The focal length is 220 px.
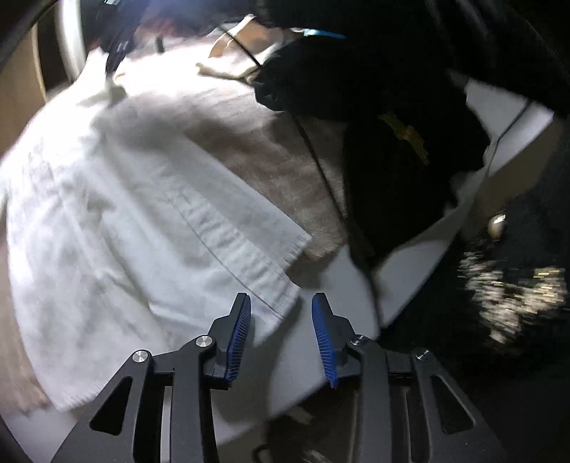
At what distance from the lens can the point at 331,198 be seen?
0.146m

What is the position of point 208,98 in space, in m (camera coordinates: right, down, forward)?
(-0.072, -0.135, 0.171)

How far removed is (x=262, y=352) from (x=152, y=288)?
71 millimetres

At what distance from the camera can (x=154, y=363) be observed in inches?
2.43

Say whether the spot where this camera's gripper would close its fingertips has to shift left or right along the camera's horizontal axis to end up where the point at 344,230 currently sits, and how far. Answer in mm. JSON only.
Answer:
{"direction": "right", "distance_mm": 40}

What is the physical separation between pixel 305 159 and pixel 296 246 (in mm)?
70

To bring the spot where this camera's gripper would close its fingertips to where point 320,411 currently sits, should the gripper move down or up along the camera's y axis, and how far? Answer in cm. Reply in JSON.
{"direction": "down", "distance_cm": 6.8}

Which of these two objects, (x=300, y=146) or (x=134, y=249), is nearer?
(x=134, y=249)

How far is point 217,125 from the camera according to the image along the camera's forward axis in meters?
0.157

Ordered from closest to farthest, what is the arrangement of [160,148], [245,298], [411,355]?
[411,355] < [245,298] < [160,148]

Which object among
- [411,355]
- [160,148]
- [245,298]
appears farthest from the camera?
[160,148]

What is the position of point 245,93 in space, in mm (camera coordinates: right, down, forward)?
(-37, -141, 177)

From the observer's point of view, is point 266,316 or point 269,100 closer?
point 266,316

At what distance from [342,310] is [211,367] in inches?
3.27

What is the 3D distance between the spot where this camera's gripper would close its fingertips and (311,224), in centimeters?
4.8

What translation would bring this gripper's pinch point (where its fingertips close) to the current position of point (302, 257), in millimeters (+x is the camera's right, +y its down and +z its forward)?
(12, -24, 1)

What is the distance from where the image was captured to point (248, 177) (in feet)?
0.465

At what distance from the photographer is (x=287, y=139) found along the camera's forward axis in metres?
0.159

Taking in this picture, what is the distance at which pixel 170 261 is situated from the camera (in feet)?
0.368

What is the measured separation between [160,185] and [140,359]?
0.111 meters

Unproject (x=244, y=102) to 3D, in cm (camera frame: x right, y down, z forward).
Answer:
(-3.6, -12.6, 17.1)

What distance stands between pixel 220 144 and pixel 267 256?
0.095m

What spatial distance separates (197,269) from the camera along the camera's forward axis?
11.2 cm

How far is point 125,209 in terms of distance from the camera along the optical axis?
123 millimetres

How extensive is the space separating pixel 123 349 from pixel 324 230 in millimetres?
157

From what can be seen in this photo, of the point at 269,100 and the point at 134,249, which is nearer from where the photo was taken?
the point at 134,249

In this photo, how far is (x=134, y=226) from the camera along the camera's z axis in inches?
4.64
